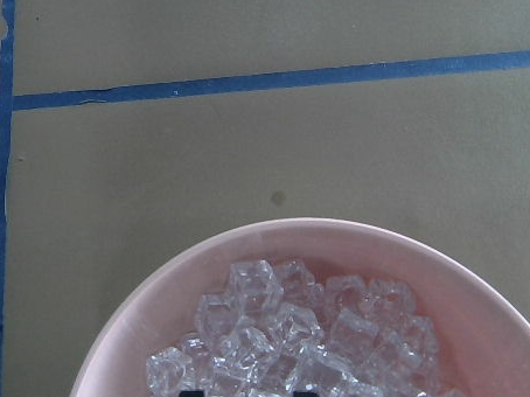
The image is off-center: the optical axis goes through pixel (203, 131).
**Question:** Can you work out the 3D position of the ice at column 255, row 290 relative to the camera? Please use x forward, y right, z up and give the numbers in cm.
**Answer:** (26.7, 2.5, -7.8)

